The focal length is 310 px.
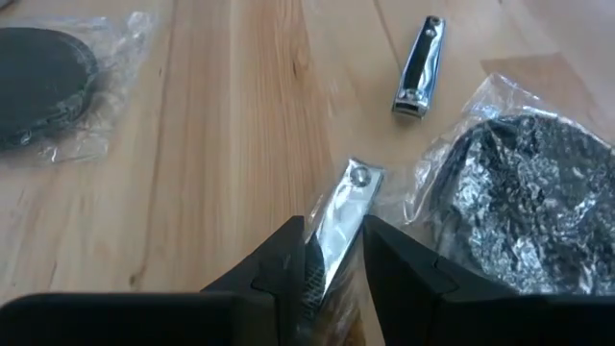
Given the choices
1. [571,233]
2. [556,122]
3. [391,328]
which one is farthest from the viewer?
[556,122]

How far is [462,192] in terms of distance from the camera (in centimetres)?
11.2

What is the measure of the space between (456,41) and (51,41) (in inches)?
8.75

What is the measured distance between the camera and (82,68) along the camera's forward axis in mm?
159

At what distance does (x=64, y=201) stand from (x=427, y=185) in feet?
0.492

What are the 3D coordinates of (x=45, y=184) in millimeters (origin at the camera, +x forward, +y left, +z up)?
(131, 112, -3)

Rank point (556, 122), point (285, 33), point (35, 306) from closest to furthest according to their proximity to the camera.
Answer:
point (35, 306) < point (556, 122) < point (285, 33)

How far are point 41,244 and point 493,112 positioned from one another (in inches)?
7.89

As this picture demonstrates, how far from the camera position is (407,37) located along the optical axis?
0.573 ft

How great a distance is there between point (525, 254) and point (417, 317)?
2.26 inches

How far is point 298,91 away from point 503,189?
9.9cm

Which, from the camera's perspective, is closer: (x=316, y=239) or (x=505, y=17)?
(x=316, y=239)

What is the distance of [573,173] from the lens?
0.120 meters

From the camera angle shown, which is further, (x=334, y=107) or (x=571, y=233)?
(x=334, y=107)

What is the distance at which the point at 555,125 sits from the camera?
0.439 ft

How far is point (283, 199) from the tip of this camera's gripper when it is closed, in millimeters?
28

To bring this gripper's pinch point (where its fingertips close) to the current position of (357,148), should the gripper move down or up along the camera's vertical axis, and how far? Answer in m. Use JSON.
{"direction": "up", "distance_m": 0.031}

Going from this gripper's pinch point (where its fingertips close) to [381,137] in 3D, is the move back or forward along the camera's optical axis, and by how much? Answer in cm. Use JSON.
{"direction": "forward", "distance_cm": 3.2}

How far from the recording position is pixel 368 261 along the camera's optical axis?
0.097m

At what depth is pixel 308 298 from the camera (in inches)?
4.03

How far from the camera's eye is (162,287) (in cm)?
11.0

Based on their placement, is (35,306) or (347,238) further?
(347,238)

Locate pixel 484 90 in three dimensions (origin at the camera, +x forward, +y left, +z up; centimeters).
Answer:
(15.5, -8.8, 4.3)

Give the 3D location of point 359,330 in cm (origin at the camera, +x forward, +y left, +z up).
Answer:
(10.3, -1.7, -5.1)

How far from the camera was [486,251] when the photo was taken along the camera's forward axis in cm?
9.8

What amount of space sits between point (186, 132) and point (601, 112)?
0.196 metres

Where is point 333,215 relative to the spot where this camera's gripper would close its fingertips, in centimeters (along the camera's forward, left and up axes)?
(0.5, 0.1, 0.4)
